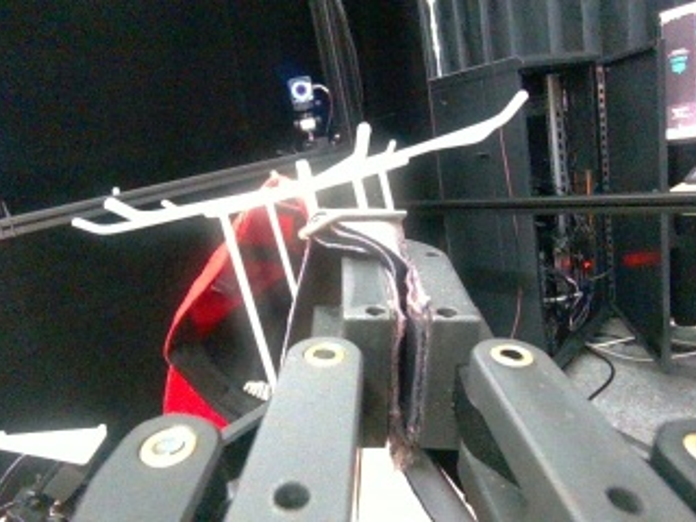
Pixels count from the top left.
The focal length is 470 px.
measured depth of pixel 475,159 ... 1610 mm
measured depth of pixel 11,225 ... 1002 mm
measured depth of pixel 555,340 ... 1749 mm
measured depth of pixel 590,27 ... 1779 mm
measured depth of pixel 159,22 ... 1235 mm
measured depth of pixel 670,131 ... 1347 mm
